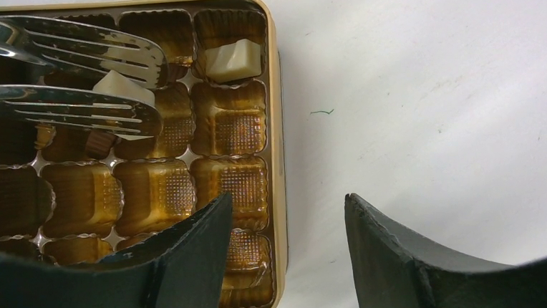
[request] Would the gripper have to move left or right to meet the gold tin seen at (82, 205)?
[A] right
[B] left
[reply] B
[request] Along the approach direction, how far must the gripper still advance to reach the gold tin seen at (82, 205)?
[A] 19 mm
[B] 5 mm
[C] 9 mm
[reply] A
